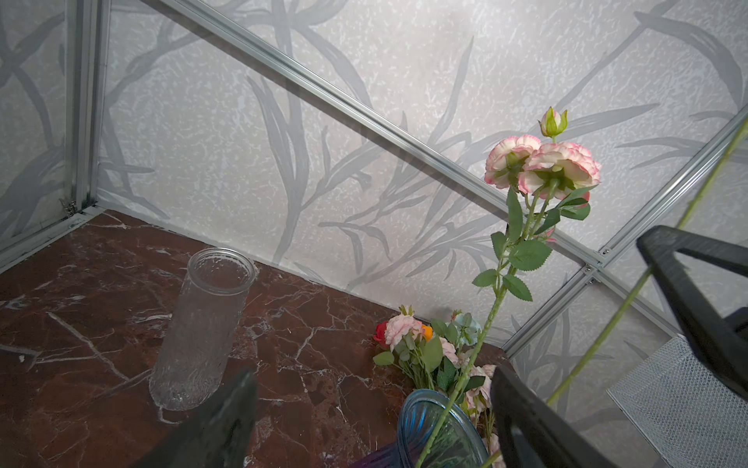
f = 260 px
Say right or left: where is the vase at 458,449 relative to the gripper jaws in the photo? Answer in JSON.
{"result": "right"}
From the camera's view, does the gripper sit left or right of the pink flower at 512,150? Answer in JSON.
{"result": "left"}
Judging by the image, which way, down or up, should the vase at 458,449 go to reach the pink flower at 512,150? Answer in JSON.
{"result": "up"}
As seen in the picture, which way should the gripper move horizontally to make room between itself and the frilly pink bloom at 565,156? Answer in JSON.
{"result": "left"}
In which vertical direction within the image would the gripper move toward the frilly pink bloom at 565,156? Answer in JSON.
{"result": "up"}
